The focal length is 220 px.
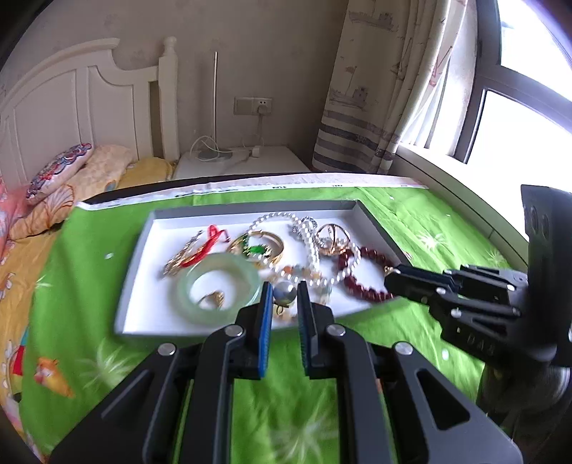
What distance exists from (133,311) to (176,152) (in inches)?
36.10

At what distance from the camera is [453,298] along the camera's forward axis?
106 millimetres

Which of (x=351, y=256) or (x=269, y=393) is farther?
(x=351, y=256)

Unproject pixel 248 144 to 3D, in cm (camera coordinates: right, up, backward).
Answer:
(-17.8, 44.1, -99.8)

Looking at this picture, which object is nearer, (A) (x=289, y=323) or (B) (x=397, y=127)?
(A) (x=289, y=323)

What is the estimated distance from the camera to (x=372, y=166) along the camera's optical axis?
650 millimetres

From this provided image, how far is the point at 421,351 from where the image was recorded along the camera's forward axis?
0.549 feet

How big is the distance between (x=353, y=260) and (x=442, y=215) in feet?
1.029

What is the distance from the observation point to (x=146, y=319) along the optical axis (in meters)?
0.165

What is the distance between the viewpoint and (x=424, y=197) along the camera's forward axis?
447mm

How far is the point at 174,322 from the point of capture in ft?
0.558

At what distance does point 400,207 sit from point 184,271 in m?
0.380

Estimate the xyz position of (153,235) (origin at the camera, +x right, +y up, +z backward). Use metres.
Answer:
(-0.164, -0.001, -0.241)

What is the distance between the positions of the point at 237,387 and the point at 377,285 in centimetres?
18.1

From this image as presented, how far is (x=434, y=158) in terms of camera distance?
562 millimetres

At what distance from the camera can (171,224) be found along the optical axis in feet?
0.850

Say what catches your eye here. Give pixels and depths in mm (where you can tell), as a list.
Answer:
- grey tray (133,264): 179 mm
- pearl necklace (311,246)
- jade bangle (218,286)
- pearl earring (285,292): 123 mm
- dark red bead bracelet (361,282)
- white nightstand (243,164): 818 mm

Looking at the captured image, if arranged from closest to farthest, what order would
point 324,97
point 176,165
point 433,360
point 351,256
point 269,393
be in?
point 269,393 → point 433,360 → point 351,256 → point 176,165 → point 324,97
